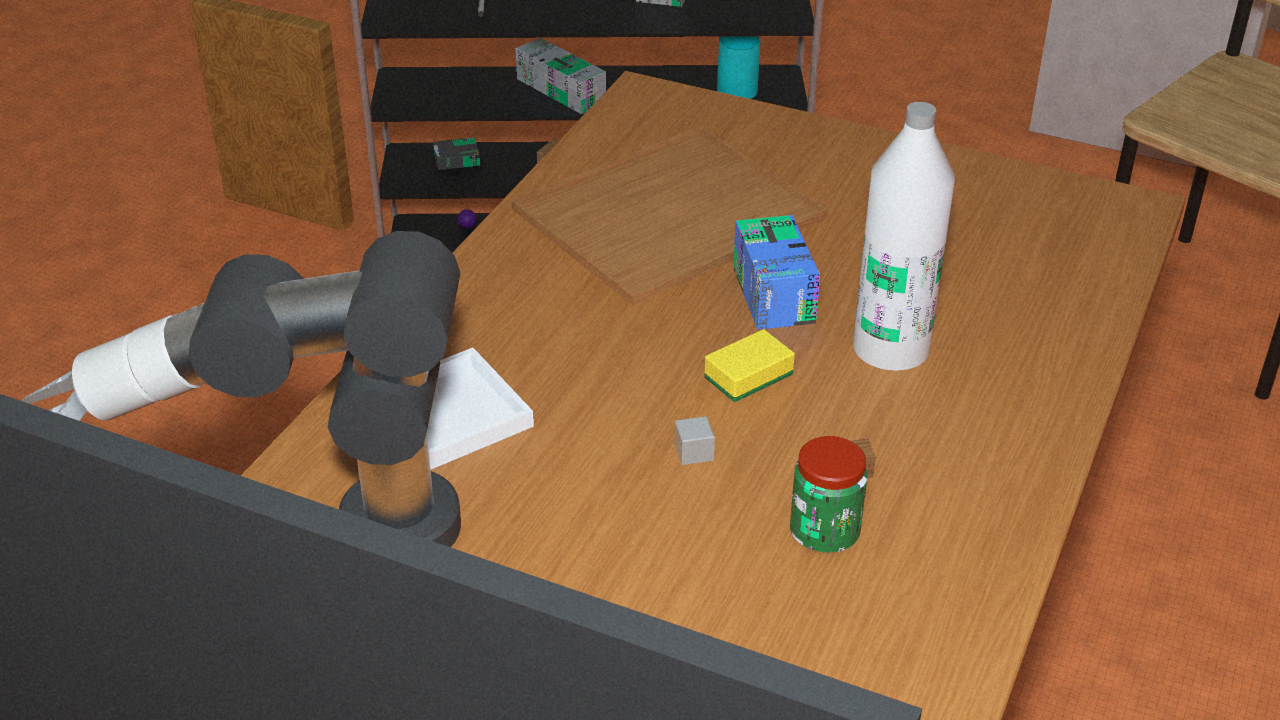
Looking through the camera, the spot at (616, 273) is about 1.99 meters away.
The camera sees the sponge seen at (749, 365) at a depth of 1.80 meters.
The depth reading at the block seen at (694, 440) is 1.70 meters.
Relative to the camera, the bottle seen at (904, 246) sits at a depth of 1.74 meters.
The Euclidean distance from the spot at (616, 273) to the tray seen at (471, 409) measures 0.30 meters.
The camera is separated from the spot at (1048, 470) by 1.72 meters.
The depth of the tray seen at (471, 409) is 1.79 meters.
